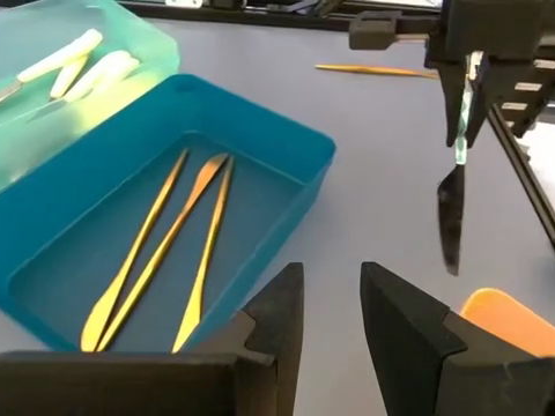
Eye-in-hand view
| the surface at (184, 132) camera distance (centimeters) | 41 |
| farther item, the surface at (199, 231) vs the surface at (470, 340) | surface at (199, 231) |
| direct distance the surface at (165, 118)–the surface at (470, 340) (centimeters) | 37 |
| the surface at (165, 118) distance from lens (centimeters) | 38 |
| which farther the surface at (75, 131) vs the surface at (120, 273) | surface at (75, 131) |
